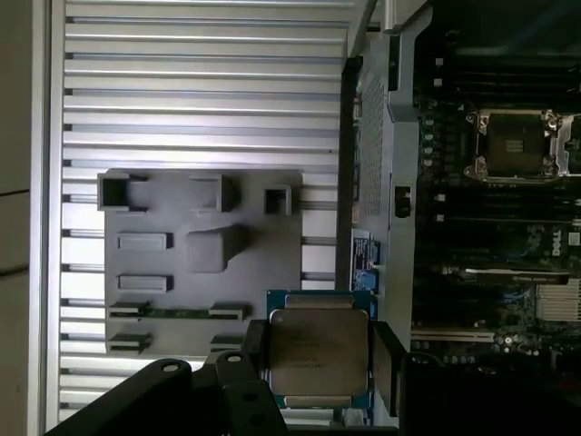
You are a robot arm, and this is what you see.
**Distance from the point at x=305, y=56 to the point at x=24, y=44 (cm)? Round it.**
131 centimeters

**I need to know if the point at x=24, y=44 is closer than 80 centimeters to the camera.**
No

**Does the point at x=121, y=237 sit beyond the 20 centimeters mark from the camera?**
Yes

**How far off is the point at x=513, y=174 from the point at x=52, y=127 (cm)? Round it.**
51 centimeters

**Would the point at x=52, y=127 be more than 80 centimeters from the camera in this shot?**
No

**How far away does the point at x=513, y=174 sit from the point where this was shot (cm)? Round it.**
37 centimeters

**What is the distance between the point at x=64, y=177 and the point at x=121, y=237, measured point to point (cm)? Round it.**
10 centimeters

